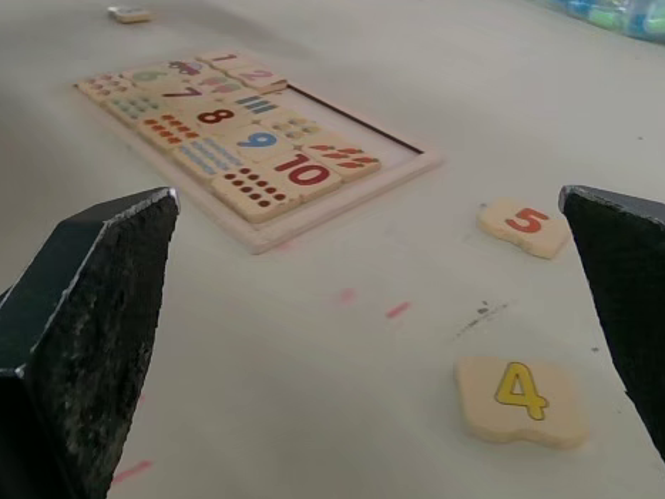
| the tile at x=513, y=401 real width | 3.6 centimeters |
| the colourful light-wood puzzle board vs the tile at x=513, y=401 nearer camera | The tile |
